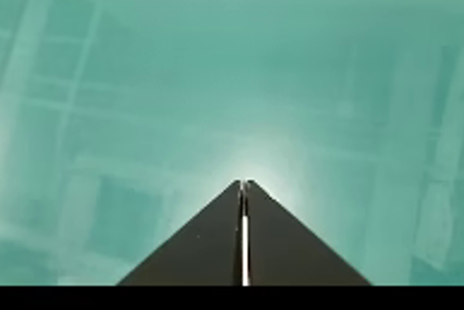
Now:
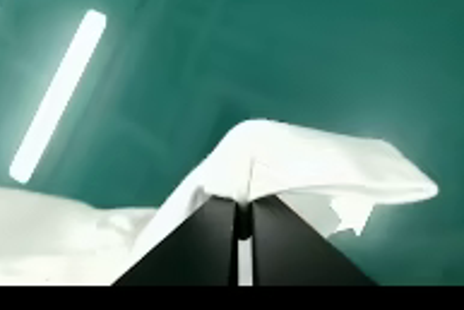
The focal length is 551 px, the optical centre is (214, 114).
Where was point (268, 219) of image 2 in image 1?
on the gripper
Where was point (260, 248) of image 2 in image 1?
on the gripper
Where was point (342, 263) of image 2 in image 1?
on the gripper
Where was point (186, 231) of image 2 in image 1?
on the gripper
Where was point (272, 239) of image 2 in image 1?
on the gripper
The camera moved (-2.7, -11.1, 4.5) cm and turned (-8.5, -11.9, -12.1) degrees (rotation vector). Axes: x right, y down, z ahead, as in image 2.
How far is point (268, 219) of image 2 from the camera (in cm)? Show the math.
In image 1: it moves with the camera, so can't triangulate
Depth by eye ≈ 13.4 cm
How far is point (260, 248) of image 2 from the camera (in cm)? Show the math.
In image 1: it moves with the camera, so can't triangulate
Depth by eye ≈ 11.9 cm
